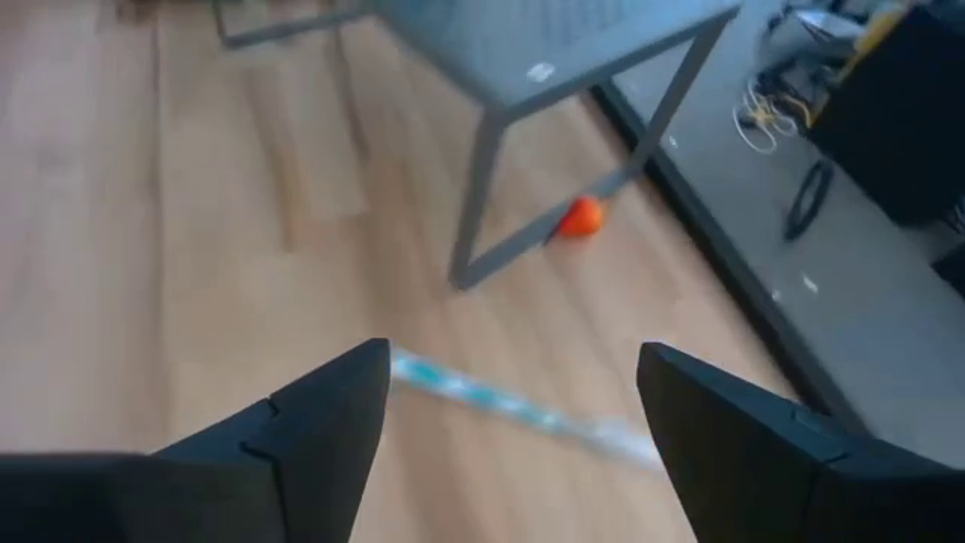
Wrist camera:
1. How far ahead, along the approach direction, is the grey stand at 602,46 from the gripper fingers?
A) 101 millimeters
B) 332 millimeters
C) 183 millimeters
C) 183 millimeters
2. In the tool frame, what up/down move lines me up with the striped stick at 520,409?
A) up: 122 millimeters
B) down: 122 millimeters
B) down: 122 millimeters
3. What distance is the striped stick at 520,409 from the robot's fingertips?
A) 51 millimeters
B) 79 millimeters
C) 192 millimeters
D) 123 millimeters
C) 192 millimeters
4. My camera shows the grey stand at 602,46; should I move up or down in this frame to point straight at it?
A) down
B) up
B) up
